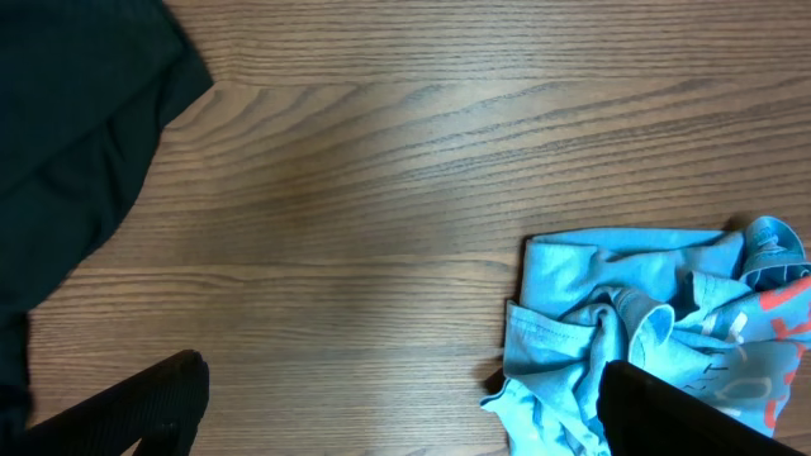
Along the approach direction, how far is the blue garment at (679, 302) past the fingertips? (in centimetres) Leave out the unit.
15.9
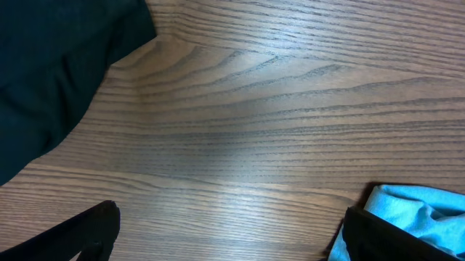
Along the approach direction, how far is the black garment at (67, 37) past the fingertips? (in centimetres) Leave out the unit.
10.2
